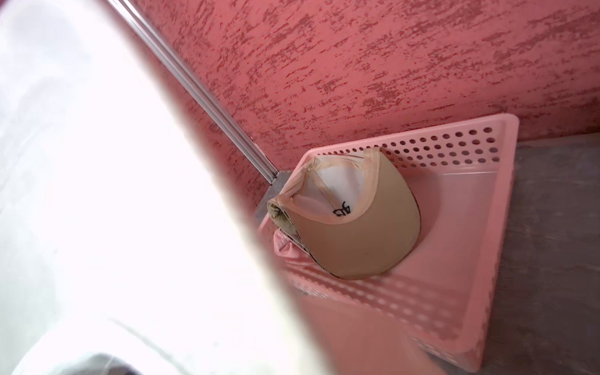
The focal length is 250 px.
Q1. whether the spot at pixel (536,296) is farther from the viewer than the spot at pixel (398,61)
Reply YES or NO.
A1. NO

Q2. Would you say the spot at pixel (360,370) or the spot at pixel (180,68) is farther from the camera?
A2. The spot at pixel (180,68)

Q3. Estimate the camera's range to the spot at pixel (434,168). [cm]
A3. About 40.7 centimeters

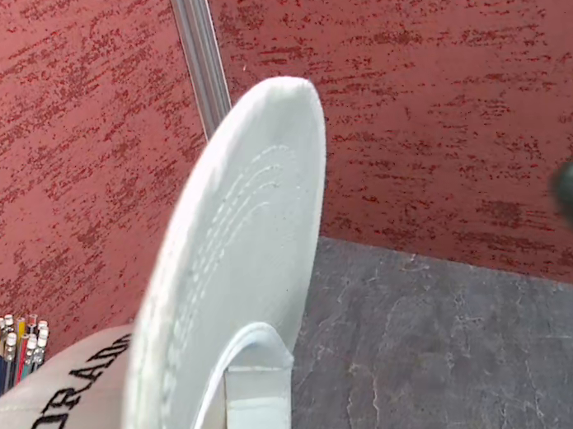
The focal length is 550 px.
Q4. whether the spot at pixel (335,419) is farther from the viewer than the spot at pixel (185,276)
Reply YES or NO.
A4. YES

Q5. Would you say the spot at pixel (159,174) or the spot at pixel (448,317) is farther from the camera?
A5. The spot at pixel (159,174)

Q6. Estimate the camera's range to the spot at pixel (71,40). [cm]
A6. About 56.2 centimeters

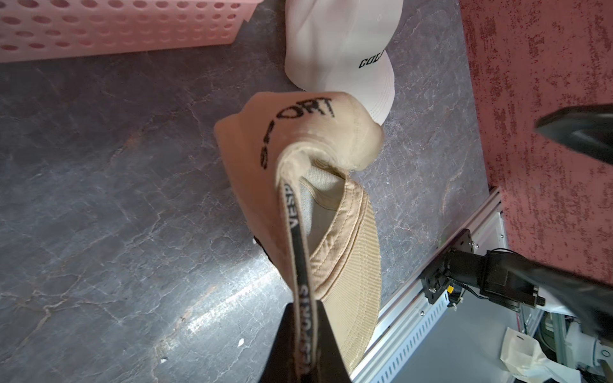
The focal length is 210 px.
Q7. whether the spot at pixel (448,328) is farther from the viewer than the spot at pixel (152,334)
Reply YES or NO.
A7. YES

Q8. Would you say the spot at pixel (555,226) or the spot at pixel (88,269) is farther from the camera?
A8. The spot at pixel (555,226)

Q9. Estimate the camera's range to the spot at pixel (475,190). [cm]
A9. About 56.0 centimeters

